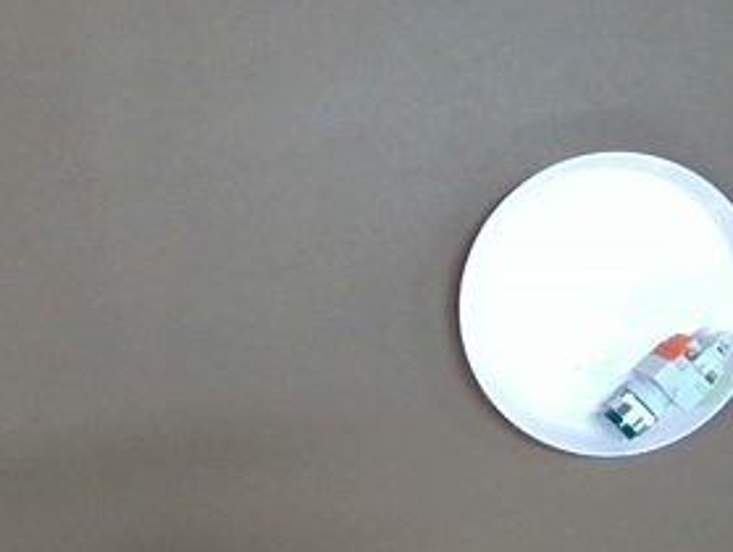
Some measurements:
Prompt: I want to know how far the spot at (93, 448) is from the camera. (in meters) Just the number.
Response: 0.630

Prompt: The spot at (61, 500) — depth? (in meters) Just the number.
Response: 0.630

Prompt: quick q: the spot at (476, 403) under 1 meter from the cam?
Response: yes

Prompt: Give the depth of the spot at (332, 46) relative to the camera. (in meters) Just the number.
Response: 0.635

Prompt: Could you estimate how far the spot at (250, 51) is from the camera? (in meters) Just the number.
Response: 0.631

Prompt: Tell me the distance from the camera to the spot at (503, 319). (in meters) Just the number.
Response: 0.643

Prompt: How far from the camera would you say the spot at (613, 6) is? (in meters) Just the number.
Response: 0.647

